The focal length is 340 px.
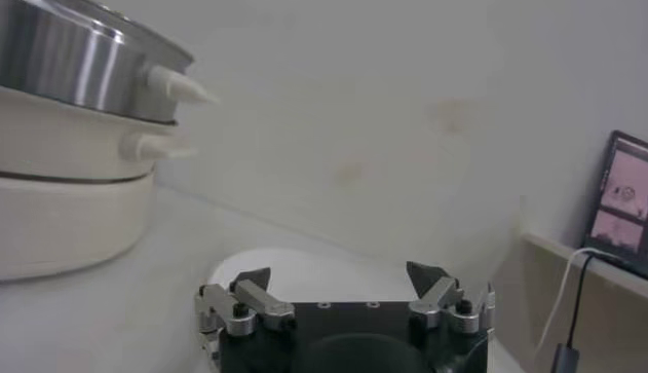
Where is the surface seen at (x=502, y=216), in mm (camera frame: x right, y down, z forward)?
(379, 63, 711)

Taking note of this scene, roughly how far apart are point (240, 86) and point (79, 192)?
0.413 m

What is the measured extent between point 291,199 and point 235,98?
0.218m

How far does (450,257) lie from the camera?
713 mm

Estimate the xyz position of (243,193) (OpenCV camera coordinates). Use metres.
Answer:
(-0.156, 0.014, 0.658)

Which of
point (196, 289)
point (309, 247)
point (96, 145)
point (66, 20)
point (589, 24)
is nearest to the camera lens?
point (66, 20)

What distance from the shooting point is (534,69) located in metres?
0.677

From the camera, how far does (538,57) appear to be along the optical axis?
675 mm

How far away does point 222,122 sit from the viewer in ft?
2.093

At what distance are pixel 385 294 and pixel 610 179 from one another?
1.866 ft

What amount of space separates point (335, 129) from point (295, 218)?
190mm

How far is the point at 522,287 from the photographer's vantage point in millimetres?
734

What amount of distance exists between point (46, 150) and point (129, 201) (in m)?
0.094

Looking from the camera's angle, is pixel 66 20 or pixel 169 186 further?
pixel 169 186

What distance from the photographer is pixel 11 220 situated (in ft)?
0.792

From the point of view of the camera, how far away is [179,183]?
0.645 meters

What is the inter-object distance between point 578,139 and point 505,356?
509 mm

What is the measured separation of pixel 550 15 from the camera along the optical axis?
66.7cm

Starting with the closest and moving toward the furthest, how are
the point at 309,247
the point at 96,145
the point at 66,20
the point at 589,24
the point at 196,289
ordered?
the point at 66,20
the point at 96,145
the point at 196,289
the point at 309,247
the point at 589,24

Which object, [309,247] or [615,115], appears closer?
[309,247]

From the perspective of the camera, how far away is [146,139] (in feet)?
0.974

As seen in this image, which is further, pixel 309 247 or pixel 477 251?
pixel 477 251

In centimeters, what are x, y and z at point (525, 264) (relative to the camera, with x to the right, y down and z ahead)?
(43.9, 17.0, 72.8)
